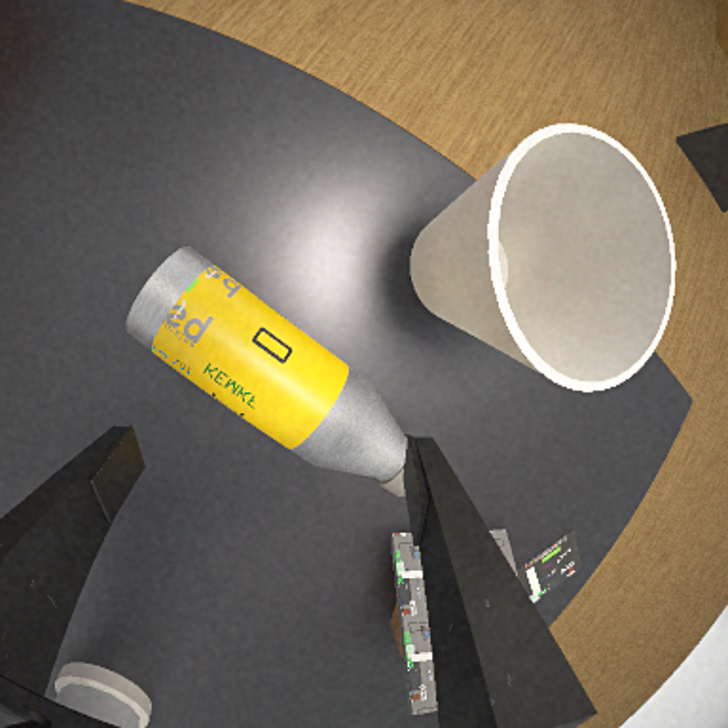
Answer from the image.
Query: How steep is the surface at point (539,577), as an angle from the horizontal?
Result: 0 degrees
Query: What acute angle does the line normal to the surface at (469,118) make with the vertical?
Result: 0 degrees
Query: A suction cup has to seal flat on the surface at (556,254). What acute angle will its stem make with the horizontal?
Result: 7 degrees
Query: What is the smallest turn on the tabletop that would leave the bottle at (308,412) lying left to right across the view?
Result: 39 degrees
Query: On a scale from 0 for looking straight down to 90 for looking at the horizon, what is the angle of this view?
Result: 15 degrees
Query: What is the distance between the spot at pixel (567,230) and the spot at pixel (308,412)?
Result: 14.4 cm
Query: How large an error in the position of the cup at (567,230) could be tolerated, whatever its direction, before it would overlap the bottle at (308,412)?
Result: 4.7 cm
